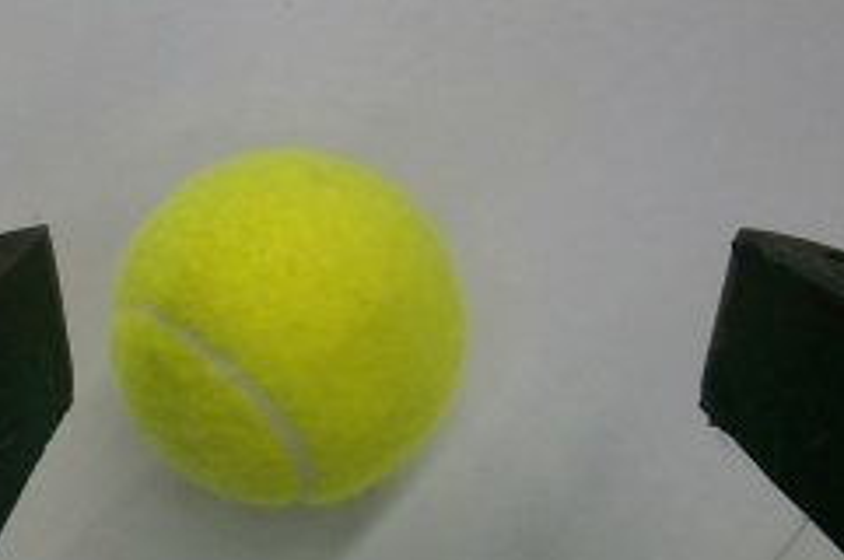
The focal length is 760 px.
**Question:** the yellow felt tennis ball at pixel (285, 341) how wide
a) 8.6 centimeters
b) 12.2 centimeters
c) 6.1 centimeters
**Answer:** c

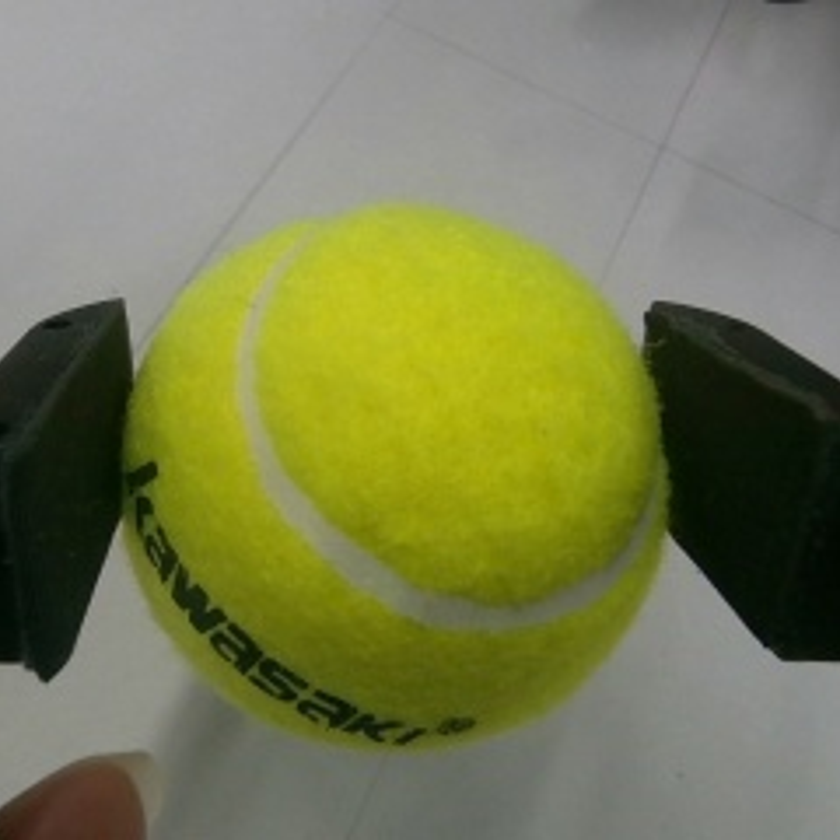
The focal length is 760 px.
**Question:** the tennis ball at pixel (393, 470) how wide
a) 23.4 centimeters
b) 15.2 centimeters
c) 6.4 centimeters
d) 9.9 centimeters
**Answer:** c

